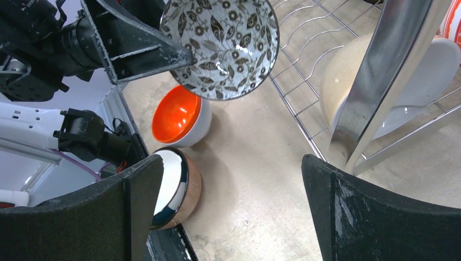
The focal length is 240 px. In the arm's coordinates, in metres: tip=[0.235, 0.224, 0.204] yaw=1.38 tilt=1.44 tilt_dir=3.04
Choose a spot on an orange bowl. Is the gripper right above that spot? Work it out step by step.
Orange bowl: at (176, 116)
Where the gripper would land: (319, 210)
Gap right in the picture ≈ -0.213 m
Gap up in the picture ≈ 0.182 m
Picture right, in the arm's axes = (cos(yaw), sin(yaw)) = (cos(1.38), sin(1.38)) = (0.190, 0.982)
Picture up, in the arm's axes = (-sin(yaw), cos(yaw)) = (-0.982, 0.190)
Move = gap right × picture right + gap up × picture up = -0.213 × (0.190, 0.982) + 0.182 × (-0.982, 0.190) = (-0.219, -0.175) m
New position = tip + move = (0.235, 0.224) + (-0.219, -0.175) = (0.016, 0.049) m
Length of the move = √((-0.219)² + (-0.175)²) = 0.280 m
Lined up (within 0.02 m)? 0.280 ≥ 0.02, so no
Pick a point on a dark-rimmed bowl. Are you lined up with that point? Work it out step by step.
Dark-rimmed bowl: at (170, 187)
Where the gripper would land: (319, 210)
Gap right in the picture ≈ -0.179 m
Gap up in the picture ≈ 0.038 m
Picture right, in the arm's axes = (cos(yaw), sin(yaw)) = (cos(1.38), sin(1.38)) = (0.190, 0.982)
Picture up, in the arm's axes = (-sin(yaw), cos(yaw)) = (-0.982, 0.190)
Move = gap right × picture right + gap up × picture up = -0.179 × (0.190, 0.982) + 0.038 × (-0.982, 0.190) = (-0.071, -0.169) m
New position = tip + move = (0.235, 0.224) + (-0.071, -0.169) = (0.164, 0.055) m
Length of the move = √((-0.071)² + (-0.169)²) = 0.183 m
Lined up (within 0.02 m)? 0.183 ≥ 0.02, so no
